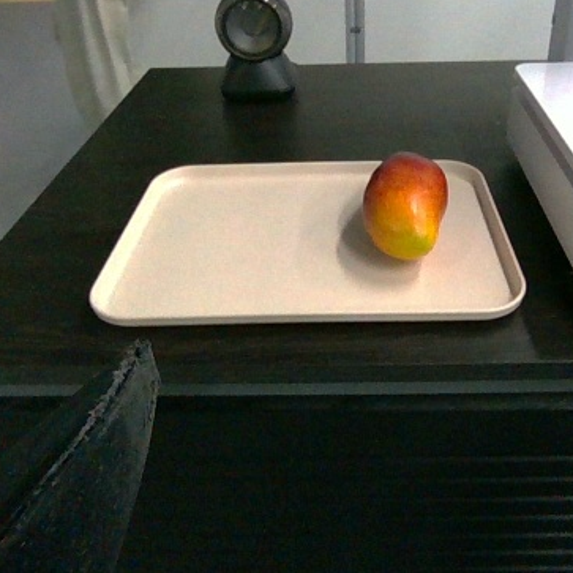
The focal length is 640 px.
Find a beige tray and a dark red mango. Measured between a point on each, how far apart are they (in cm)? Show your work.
Beige tray: at (229, 273), depth: about 47.3 cm
Dark red mango: at (404, 205), depth: about 45.4 cm
Difference across the image: about 13.8 cm
Depth difference = 47.3 - 45.4 = 1.9 cm
Total distance = sqrt(difference across the image^2 + depth difference^2) = sqrt(13.8^2 + 1.9^2) = 13.9 cm
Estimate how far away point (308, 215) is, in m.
0.54
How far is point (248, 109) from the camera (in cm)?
75.1
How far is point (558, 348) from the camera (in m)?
0.40
